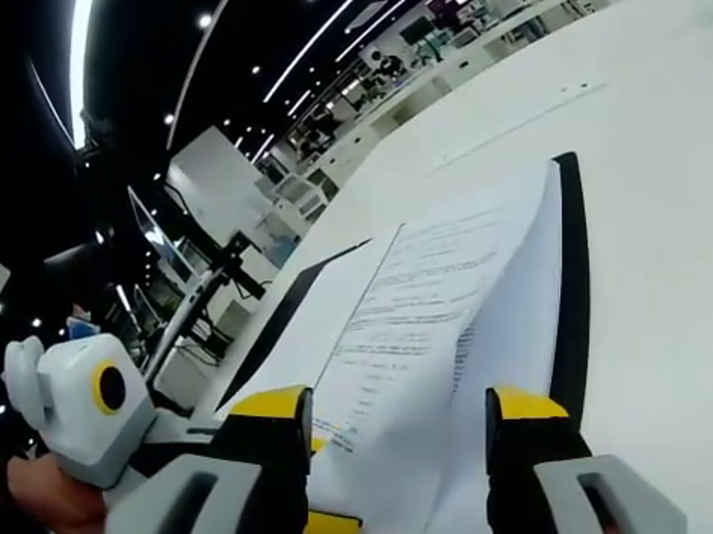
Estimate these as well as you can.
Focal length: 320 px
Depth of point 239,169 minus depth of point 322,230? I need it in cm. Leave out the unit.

389.6

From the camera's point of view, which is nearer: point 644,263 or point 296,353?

point 644,263

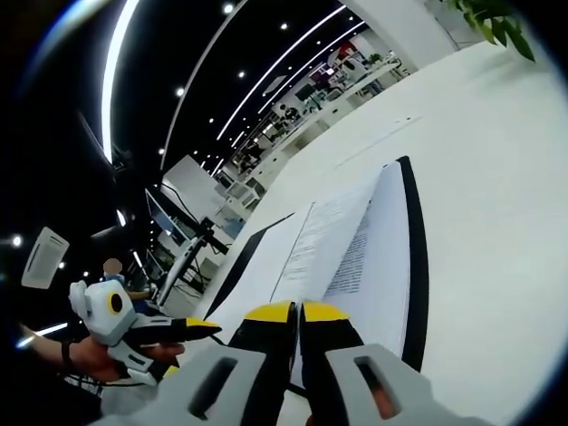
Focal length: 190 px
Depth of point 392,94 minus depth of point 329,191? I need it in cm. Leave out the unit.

17.0

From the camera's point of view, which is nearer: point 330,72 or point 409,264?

point 409,264

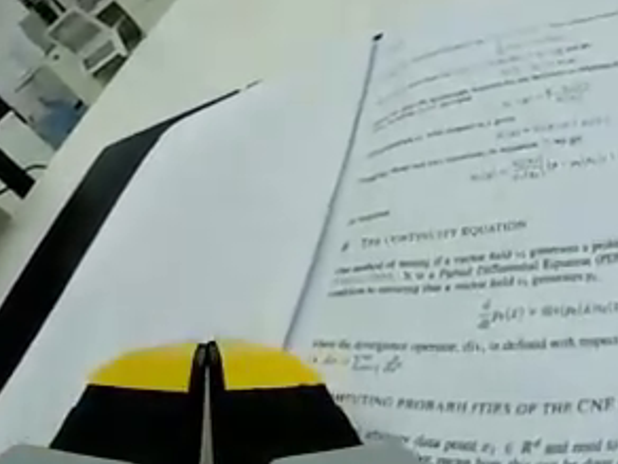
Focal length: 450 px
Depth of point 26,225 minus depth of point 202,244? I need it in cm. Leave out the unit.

20.3

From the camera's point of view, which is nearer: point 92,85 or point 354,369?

point 354,369

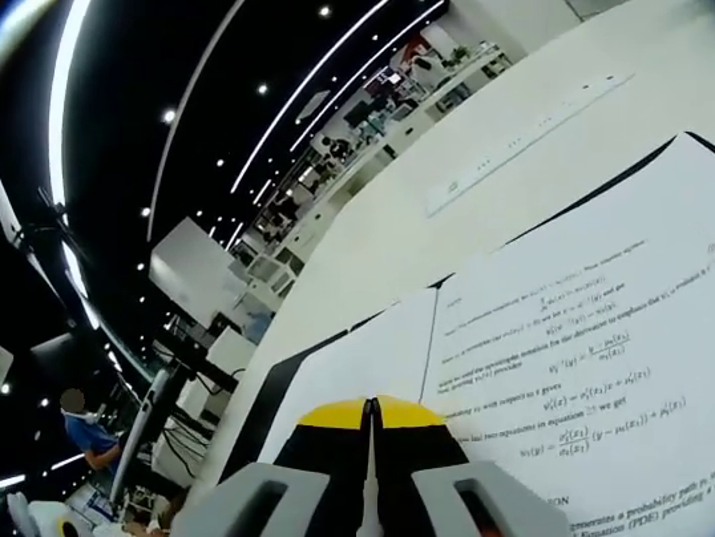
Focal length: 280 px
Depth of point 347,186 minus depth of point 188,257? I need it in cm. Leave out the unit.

-116.1

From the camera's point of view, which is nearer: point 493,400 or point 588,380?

point 588,380

